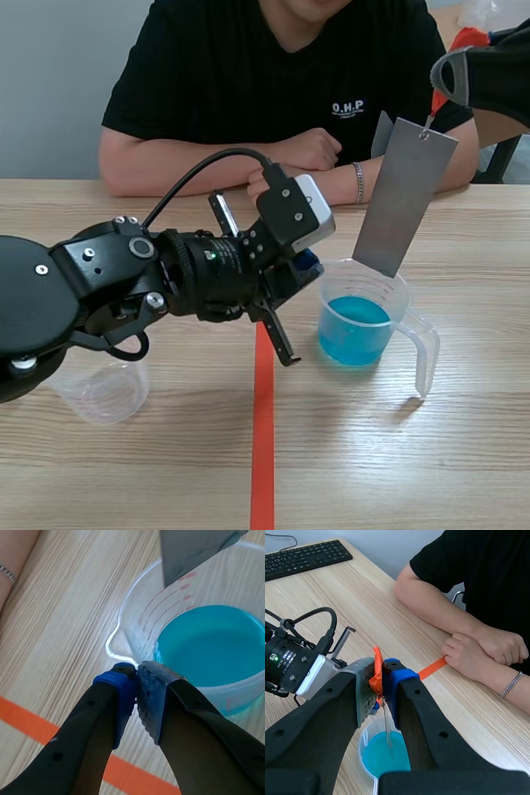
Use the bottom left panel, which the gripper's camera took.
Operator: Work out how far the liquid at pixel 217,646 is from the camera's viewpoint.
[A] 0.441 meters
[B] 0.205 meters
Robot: B
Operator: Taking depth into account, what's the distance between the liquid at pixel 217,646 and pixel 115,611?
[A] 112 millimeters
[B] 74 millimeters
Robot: A
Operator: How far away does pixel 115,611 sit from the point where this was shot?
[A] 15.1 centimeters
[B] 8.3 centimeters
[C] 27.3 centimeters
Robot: C
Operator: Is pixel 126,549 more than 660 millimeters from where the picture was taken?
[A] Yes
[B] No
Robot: B
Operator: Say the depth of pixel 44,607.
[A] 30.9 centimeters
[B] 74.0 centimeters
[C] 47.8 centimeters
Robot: A
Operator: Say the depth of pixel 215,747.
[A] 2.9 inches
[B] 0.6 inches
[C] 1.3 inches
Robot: A
